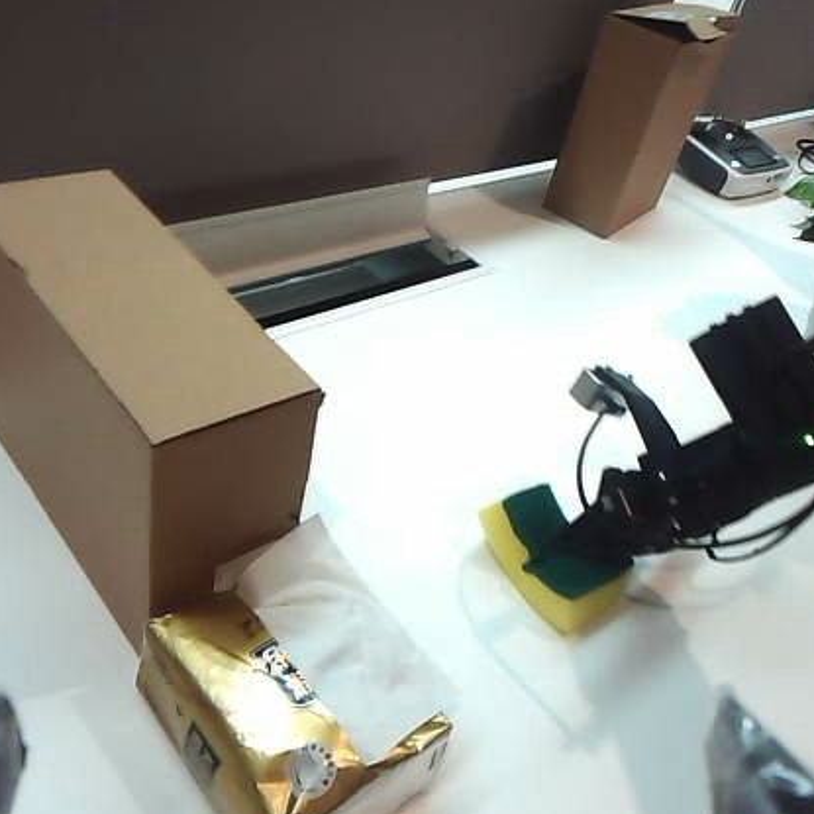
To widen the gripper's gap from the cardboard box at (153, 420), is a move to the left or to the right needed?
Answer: right
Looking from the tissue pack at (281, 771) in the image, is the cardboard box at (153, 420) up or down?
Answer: up
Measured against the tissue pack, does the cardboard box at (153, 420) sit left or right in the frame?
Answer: left
